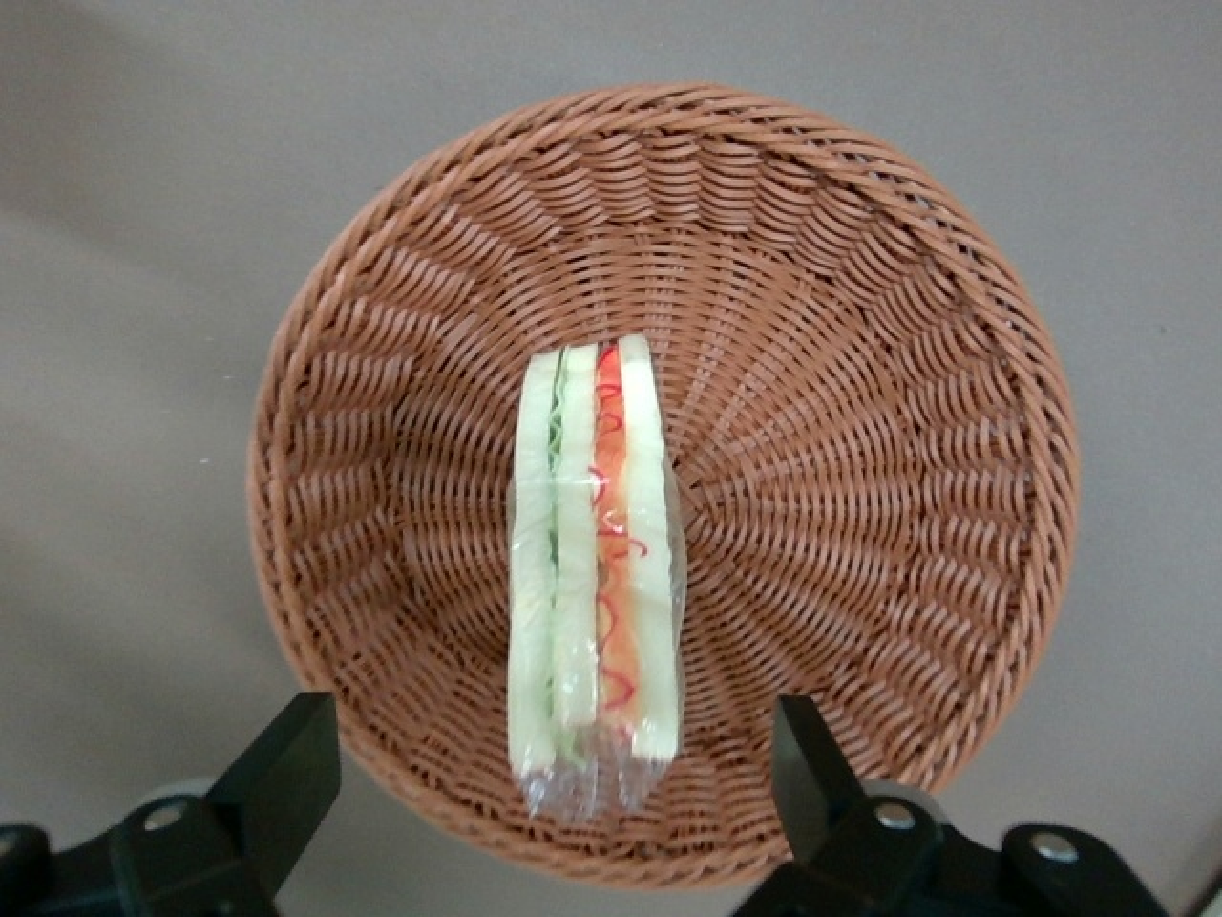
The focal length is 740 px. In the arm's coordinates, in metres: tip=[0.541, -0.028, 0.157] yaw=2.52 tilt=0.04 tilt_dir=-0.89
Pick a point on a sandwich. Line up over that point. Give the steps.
Sandwich: at (590, 574)
Going straight down, the gripper lands at: (580, 622)
Gap right in the image ≈ 0.003 m
Gap up in the image ≈ 0.012 m
Image right, in the arm's axes = (cos(yaw), sin(yaw)) = (cos(2.52), sin(2.52)) = (-0.813, 0.582)
Image up, in the arm's axes = (-sin(yaw), cos(yaw)) = (-0.582, -0.813)
Move = gap right · image right + gap up · image up = 0.003 · (-0.813, 0.582) + 0.012 · (-0.582, -0.813) = (-0.009, -0.008) m
Target = tip + move = (0.541, -0.028) + (-0.009, -0.008) = (0.532, -0.036) m
Distance to move = √((-0.009)² + (-0.008)²) = 0.012 m
Lined up already (within 0.02 m)? 0.012 < 0.02, so yes
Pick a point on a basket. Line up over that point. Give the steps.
Basket: at (879, 480)
Going straight down, the gripper lands at: (580, 622)
Gap right in the image ≈ 0.113 m
Gap up in the image ≈ 0.026 m
Image right, in the arm's axes = (cos(yaw), sin(yaw)) = (cos(2.52), sin(2.52)) = (-0.813, 0.582)
Image up, in the arm's axes = (-sin(yaw), cos(yaw)) = (-0.582, -0.813)
Move = gap right · image right + gap up · image up = 0.113 · (-0.813, 0.582) + 0.026 · (-0.582, -0.813) = (-0.107, 0.045) m
Target = tip + move = (0.541, -0.028) + (-0.107, 0.045) = (0.434, 0.017) m
Distance to move = √((-0.107)² + 0.045²) = 0.116 m
Lined up already (within 0.02 m)? 0.116 ≥ 0.02, so no
